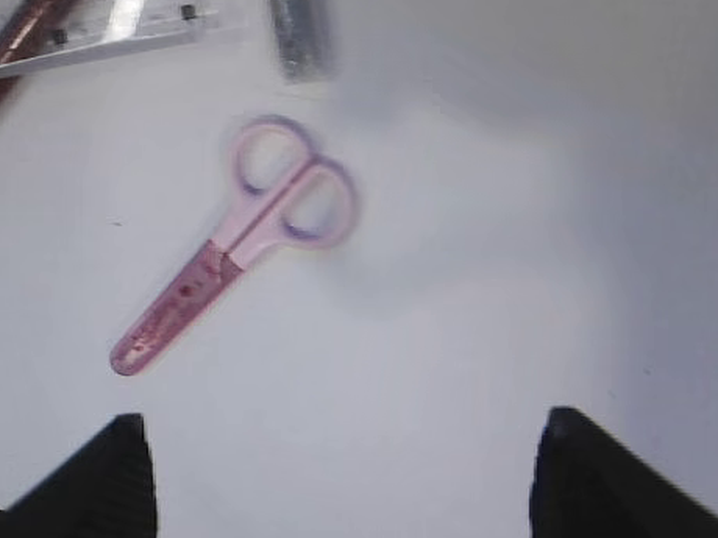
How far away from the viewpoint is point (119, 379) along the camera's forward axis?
31.5 cm

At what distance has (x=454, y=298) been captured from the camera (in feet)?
0.959

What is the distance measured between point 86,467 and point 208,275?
0.203 meters

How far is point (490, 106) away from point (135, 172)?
139mm

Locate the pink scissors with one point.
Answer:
(244,236)

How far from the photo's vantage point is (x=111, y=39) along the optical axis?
279 millimetres

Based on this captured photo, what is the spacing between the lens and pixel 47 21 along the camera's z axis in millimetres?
281

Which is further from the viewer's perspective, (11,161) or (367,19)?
(11,161)

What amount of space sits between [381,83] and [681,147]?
10.9 centimetres

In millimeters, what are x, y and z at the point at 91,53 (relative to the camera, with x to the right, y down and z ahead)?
(-99, -79, 282)

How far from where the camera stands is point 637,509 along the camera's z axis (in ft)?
0.286

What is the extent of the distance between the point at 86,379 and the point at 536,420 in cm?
18.2

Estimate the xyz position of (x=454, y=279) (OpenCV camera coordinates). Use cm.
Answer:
(3.6, 0.4, 29.1)

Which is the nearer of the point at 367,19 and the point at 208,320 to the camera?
the point at 367,19

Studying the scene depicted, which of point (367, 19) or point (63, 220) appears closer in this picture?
point (367, 19)

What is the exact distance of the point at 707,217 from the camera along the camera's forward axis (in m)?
0.276

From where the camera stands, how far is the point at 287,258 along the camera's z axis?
297mm

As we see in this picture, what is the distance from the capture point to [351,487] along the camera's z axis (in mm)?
310
